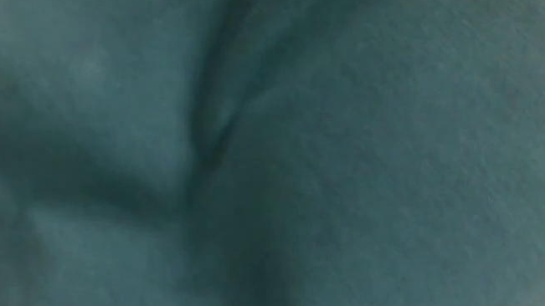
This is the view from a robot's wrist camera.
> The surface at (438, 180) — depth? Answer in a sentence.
From the viewpoint of this photo, the surface at (438, 180) is 161 mm away.
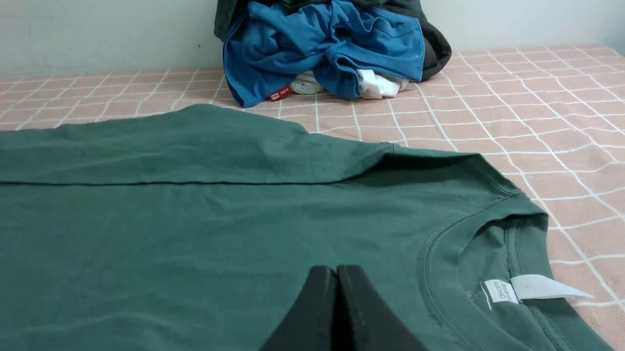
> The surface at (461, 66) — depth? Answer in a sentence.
From the viewpoint of this photo, the surface at (461, 66) is 684 mm away.
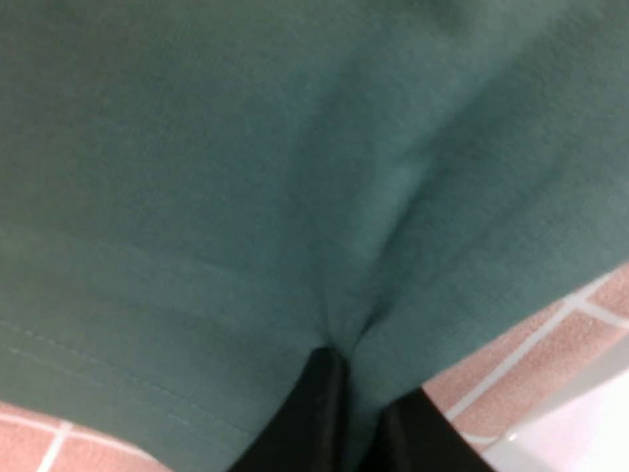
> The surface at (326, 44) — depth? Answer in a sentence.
From the viewpoint of this photo, the surface at (326, 44) is 86 mm away.
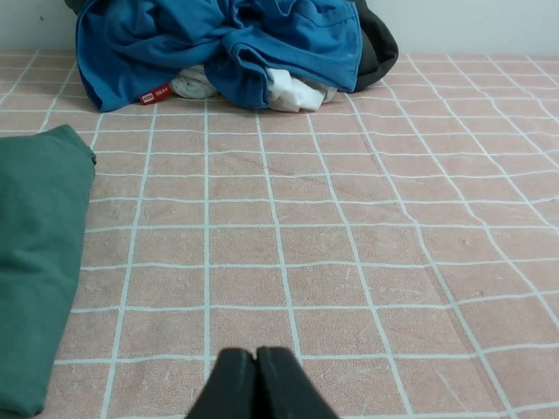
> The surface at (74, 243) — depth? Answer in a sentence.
From the viewpoint of this photo, the surface at (74, 243) is 345 mm away.
